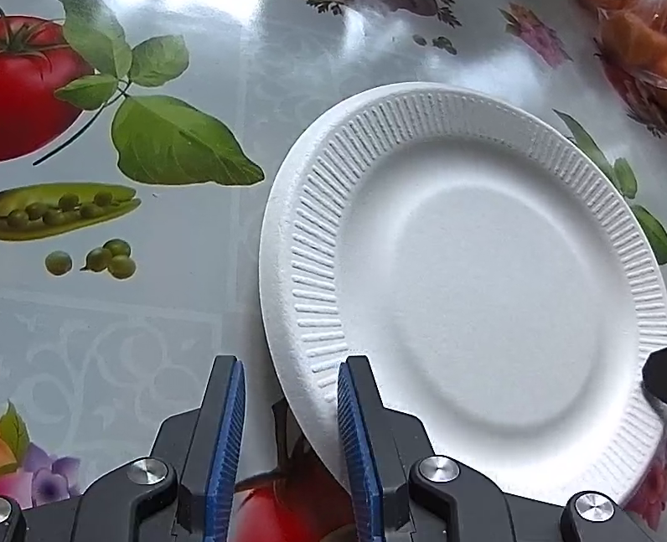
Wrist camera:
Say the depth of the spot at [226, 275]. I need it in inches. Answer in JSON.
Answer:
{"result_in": 6}
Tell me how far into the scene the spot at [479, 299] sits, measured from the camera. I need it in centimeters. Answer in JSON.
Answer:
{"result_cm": 18}
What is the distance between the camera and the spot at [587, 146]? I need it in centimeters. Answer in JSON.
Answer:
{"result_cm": 25}
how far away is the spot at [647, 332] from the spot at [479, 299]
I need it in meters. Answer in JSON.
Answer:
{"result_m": 0.09}
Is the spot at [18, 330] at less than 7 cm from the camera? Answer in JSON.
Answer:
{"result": false}
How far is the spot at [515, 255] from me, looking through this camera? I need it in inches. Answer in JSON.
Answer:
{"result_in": 7}
